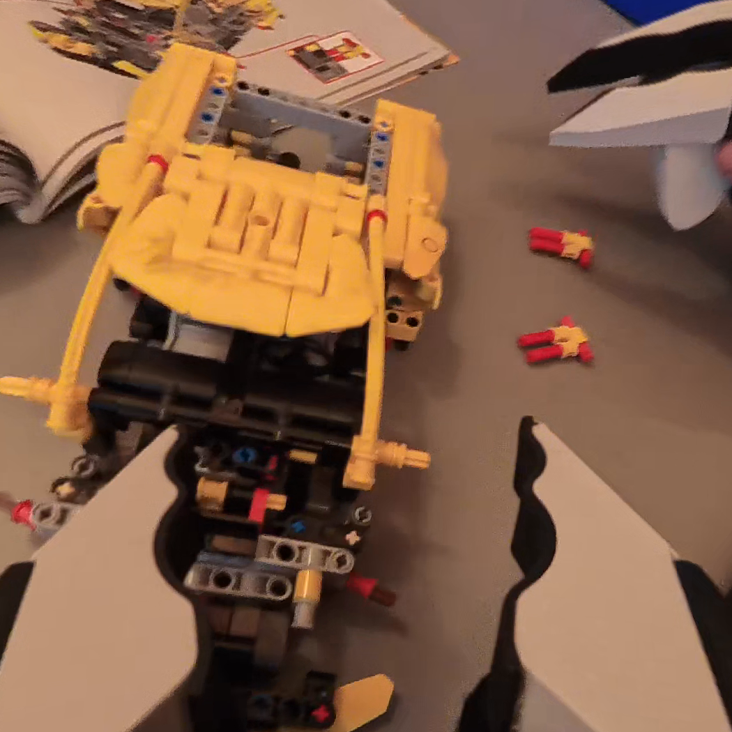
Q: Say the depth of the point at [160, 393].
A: Close to 15.4 cm.
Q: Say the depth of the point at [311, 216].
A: Close to 17.3 cm.
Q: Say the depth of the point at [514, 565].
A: Close to 19.0 cm.
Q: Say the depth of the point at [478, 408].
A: Close to 22.8 cm.
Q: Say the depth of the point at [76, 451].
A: Close to 18.2 cm.
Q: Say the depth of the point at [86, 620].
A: Close to 7.2 cm.
